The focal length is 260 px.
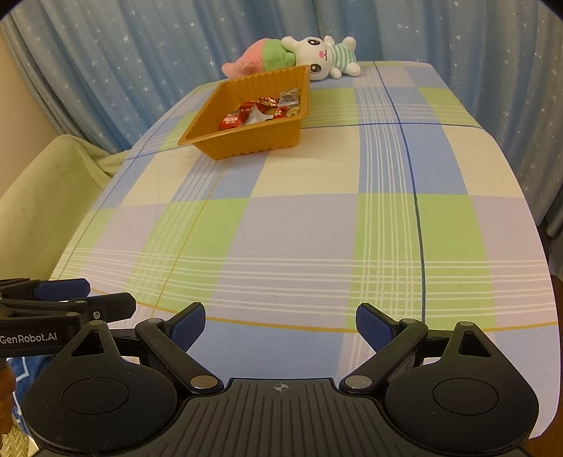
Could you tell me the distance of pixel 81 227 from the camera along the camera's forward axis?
45.9 cm

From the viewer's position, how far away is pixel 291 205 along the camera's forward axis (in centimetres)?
33.1

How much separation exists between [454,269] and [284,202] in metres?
0.22

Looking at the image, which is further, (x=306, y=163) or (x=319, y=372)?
(x=306, y=163)

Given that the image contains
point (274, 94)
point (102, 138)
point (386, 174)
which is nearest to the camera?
point (386, 174)

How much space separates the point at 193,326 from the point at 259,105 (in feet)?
1.64

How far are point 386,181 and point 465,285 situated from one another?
16.7 centimetres

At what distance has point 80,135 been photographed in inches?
42.54

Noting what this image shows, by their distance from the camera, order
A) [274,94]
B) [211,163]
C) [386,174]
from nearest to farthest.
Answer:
[386,174] < [211,163] < [274,94]

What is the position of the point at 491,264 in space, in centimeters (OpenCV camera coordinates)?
(22.1, 2.2, 21.1)

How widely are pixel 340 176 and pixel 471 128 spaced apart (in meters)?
0.28

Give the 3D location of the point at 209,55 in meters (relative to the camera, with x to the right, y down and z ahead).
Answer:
(-0.254, -0.672, 0.739)

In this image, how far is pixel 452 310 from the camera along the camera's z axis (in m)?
0.20

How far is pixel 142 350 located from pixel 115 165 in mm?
1389

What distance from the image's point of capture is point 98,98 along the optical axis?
3.026 ft

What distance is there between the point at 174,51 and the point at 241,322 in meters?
1.00

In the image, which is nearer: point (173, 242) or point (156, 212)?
point (173, 242)

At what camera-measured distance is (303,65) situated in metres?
0.48

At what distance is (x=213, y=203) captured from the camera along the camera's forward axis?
374 mm

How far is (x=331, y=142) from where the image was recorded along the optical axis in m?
0.39

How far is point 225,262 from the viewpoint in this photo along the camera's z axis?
30.4 centimetres

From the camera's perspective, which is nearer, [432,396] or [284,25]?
[432,396]

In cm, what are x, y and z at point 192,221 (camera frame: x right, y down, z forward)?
(-12.7, -3.1, 36.4)
